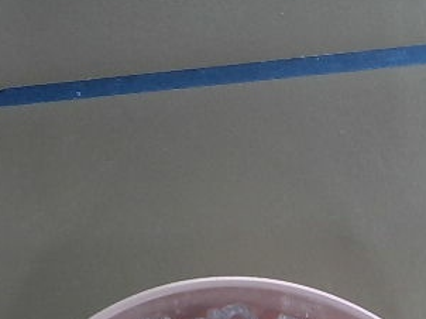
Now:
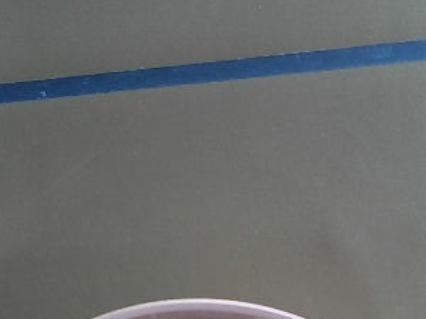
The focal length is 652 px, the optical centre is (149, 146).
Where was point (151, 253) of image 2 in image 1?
[180, 243]
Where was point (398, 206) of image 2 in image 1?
[413, 200]
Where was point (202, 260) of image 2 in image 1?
[228, 250]
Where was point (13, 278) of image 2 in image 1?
[50, 267]
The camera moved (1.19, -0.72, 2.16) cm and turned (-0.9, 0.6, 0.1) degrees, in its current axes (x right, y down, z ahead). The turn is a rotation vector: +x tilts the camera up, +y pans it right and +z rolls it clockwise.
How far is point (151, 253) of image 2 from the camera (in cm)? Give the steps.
Match in image 1: (180, 243)
Lens distortion: small
Corrected for the turn = (180, 243) rotated by (0.9, -0.6, -0.1) degrees = (173, 232)
Shift in x = 173 - 151 = 22 px
Pixels from centre = 173 - 149 = 24 px
Depth = (focal length × move right - pixels from centre × move ahead) / shift = (652 × 1.19 - 24 × 2.16) / 22 = (775.88 - 51.84) / 22 = 724.04 / 22 = 32.9 cm
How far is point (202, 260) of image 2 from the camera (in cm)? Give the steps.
Match in image 1: (228, 250)
Lens distortion: small
Corrected for the turn = (228, 250) rotated by (0.9, -0.6, -0.1) degrees = (221, 239)
Shift in y = 239 - 260 = -21 px
Pixels from centre = 239 - 146 = 93 px
Depth = (focal length × move down - pixels from centre × move ahead) / shift = (652 × (-0.72) - 93 × 2.16) / (-21) = (-469.44 - 200.88) / (-21) = -670.32 / (-21) = 31.9 cm
